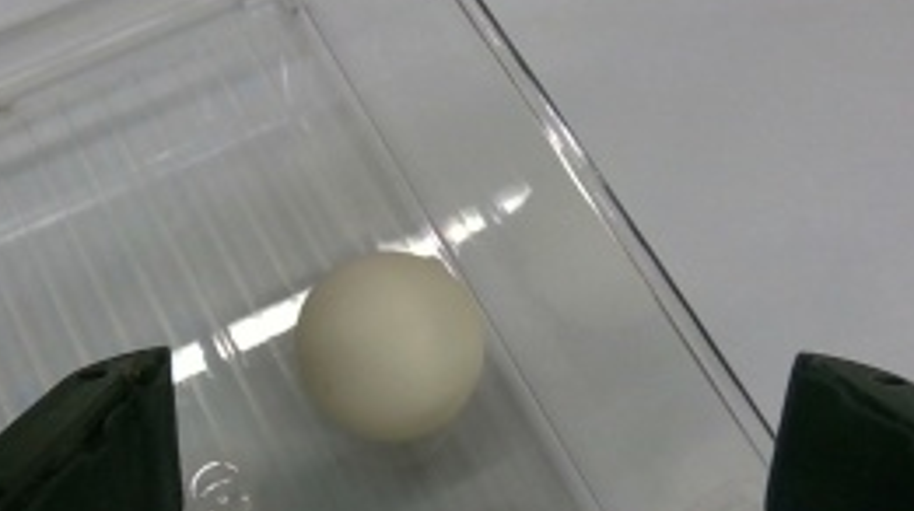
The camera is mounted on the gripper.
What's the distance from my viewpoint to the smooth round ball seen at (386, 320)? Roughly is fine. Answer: 0.16 m
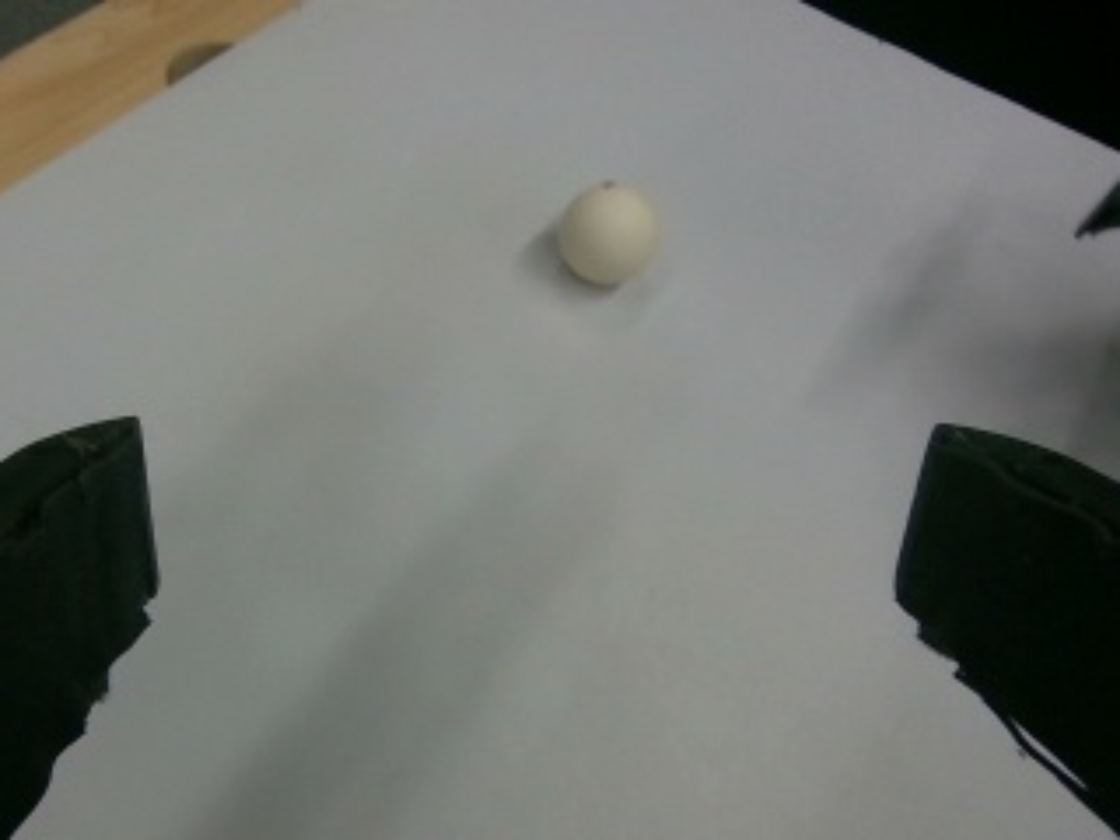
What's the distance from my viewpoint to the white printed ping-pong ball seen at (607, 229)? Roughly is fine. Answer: 0.29 m
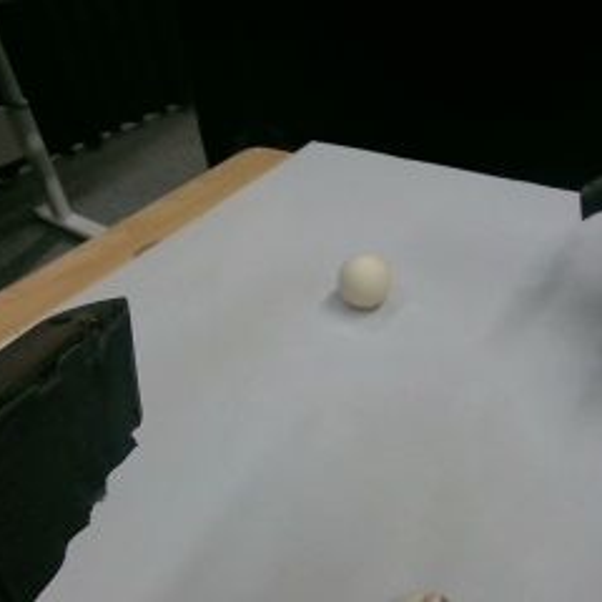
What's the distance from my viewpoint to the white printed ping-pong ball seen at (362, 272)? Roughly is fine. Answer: 0.40 m
